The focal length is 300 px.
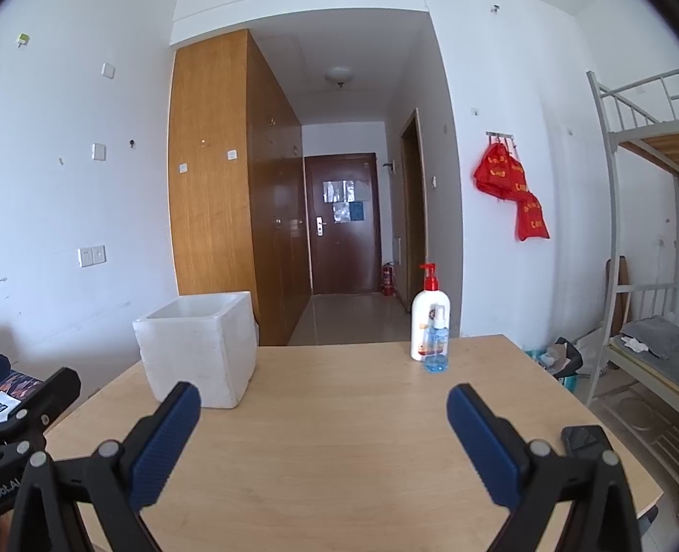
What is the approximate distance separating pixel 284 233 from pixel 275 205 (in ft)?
1.192

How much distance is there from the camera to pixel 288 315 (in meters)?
2.653

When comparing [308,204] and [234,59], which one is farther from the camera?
[308,204]

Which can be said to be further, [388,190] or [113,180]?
[388,190]

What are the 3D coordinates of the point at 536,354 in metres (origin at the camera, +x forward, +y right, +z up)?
(1.639, 1.348, -0.501)

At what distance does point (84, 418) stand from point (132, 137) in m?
1.584

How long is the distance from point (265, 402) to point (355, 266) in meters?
3.856

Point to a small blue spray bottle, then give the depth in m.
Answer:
[436, 353], 0.528 m

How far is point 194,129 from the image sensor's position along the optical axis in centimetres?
162.8

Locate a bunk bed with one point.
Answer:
[652,260]

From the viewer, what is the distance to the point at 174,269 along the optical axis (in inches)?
70.34

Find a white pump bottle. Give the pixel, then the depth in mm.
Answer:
[429,319], 555 mm

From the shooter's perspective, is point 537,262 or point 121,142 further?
point 537,262

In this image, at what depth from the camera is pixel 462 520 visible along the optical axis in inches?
8.01

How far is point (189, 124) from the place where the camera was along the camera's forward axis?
5.320 ft

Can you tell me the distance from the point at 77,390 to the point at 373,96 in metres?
3.681

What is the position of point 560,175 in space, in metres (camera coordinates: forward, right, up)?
(1.516, 1.494, 0.713)

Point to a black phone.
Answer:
(584, 440)

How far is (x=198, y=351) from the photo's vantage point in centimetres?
40.9

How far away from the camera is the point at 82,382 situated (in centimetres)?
87.7

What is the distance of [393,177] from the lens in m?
3.725
